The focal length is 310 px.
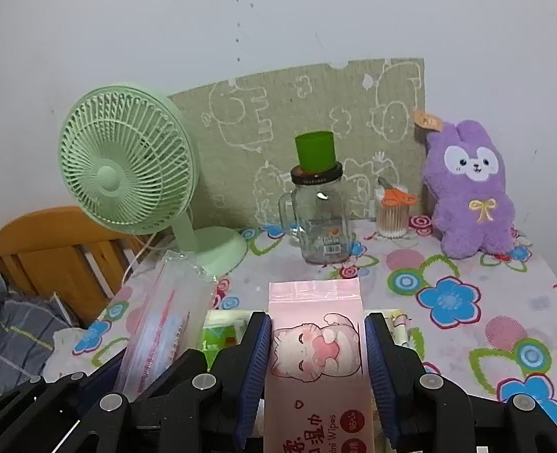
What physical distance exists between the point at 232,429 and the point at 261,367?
3.4 cm

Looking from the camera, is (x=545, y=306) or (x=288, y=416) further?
(x=545, y=306)

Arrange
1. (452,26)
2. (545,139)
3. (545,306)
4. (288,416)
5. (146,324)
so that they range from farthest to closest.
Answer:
(545,139), (452,26), (545,306), (146,324), (288,416)

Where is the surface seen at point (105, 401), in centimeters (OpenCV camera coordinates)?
(-4.9, 4.6, 6.6)

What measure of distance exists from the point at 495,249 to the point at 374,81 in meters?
0.32

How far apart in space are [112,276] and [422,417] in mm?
827

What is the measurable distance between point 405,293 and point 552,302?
20.2 centimetres

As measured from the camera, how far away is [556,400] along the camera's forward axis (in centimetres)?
17.1

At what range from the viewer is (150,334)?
13.0 centimetres

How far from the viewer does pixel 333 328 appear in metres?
0.11

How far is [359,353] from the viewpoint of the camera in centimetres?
10.6

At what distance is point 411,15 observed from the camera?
381 millimetres

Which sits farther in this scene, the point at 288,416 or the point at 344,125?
the point at 344,125

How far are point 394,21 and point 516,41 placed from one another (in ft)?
0.72

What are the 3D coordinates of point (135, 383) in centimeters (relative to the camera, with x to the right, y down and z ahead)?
(-6.7, 6.9, 11.9)

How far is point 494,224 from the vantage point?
14.42 inches

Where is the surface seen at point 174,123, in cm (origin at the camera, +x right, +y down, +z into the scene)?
(-12.3, -11.9, 34.0)

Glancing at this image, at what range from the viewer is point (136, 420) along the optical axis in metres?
0.07

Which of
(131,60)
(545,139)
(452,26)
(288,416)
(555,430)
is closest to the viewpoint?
(555,430)

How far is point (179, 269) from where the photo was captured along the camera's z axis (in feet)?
0.51

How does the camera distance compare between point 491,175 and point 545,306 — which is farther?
point 491,175

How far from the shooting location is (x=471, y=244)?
379 mm

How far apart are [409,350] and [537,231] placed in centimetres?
64.4
